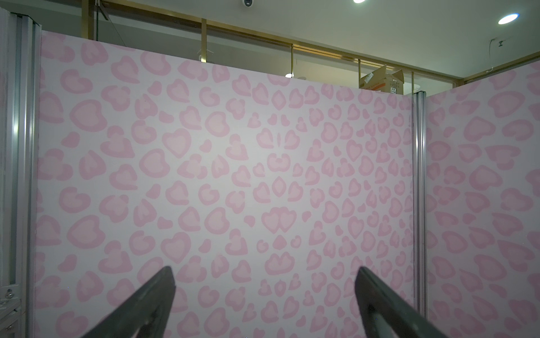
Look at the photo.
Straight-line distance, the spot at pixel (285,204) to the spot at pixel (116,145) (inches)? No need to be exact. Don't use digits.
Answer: nineteen inches
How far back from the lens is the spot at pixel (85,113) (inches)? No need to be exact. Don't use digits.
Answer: eighteen inches
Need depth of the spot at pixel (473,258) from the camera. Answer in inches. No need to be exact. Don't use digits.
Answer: twenty-five inches
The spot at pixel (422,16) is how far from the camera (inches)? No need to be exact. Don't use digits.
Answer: seventy-three inches
